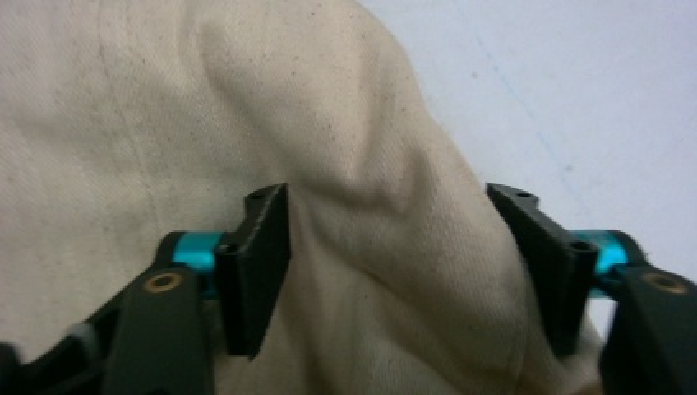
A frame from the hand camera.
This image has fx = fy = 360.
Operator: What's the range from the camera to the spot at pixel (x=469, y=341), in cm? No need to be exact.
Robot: Maybe 8 cm.
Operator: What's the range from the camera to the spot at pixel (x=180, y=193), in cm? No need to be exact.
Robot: Maybe 10 cm.
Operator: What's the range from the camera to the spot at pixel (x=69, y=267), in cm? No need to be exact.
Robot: Maybe 9 cm.
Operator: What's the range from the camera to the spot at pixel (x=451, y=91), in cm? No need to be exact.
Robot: Maybe 14 cm.
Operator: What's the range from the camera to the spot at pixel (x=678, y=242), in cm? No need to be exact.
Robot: Maybe 13 cm.
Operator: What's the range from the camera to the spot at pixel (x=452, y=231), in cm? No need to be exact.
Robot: Maybe 8 cm.
